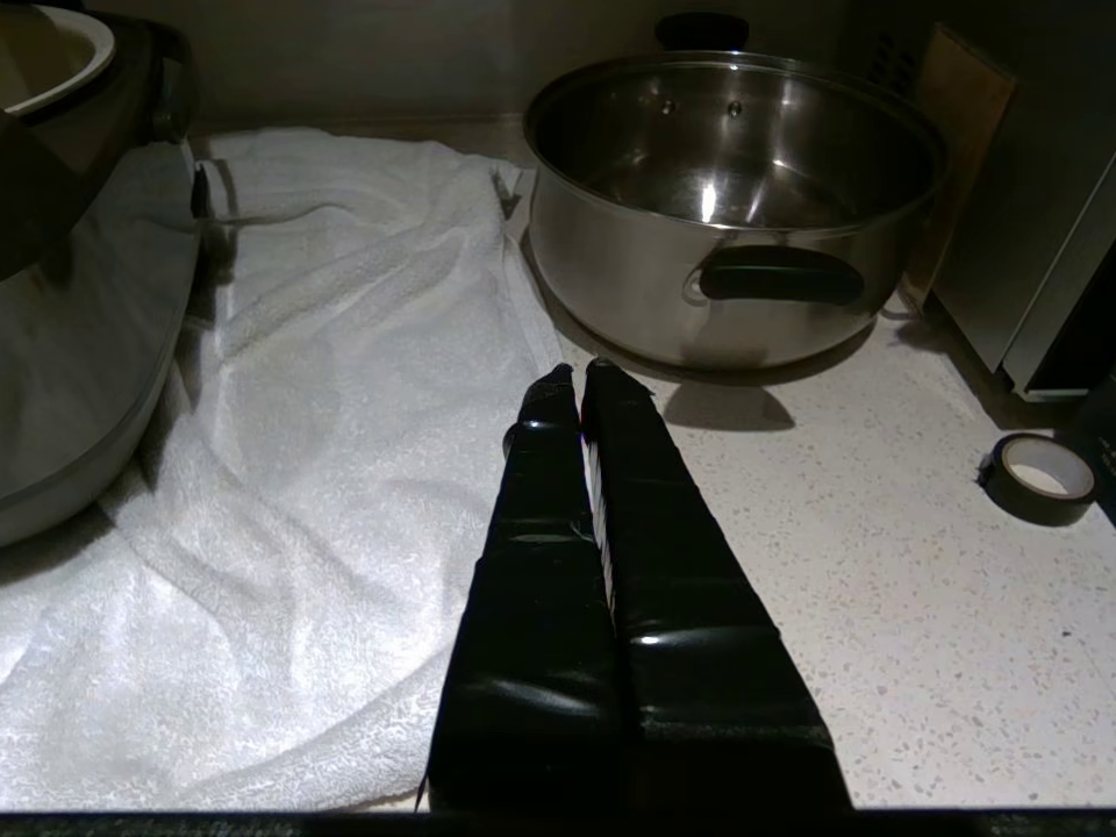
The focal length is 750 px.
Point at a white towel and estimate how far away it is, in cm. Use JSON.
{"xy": [328, 384], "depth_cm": 43.9}
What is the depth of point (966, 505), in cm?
39.4
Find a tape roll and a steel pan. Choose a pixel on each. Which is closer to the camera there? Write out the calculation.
Tape roll: at (1038, 477), depth ≈ 39.6 cm
Steel pan: at (735, 198), depth ≈ 54.1 cm
Comparison: 39.6 < 54.1
Answer: tape roll
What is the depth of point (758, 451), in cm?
41.5
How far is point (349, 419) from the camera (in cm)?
42.2
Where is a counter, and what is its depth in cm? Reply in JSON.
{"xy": [944, 606], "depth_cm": 35.4}
